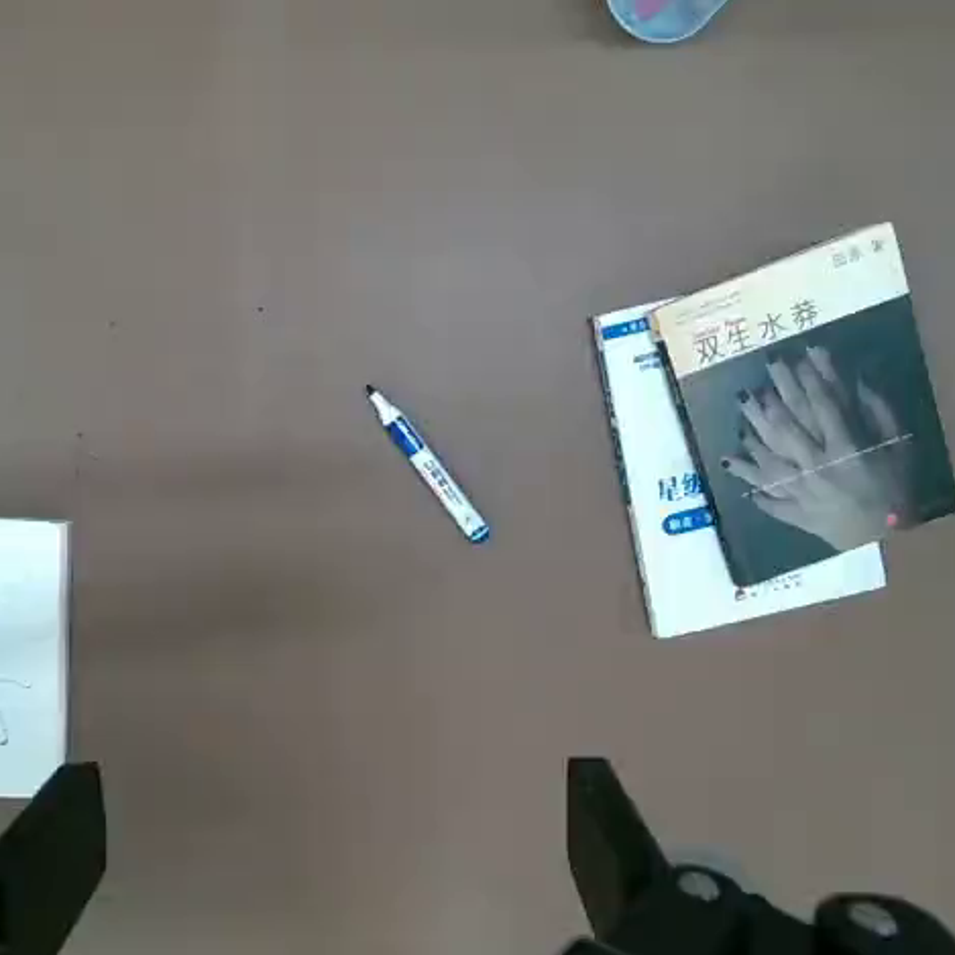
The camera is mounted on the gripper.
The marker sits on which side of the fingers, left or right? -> Right.
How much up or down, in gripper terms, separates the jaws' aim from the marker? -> Up: 47 mm.
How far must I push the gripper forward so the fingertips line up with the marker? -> 401 mm.
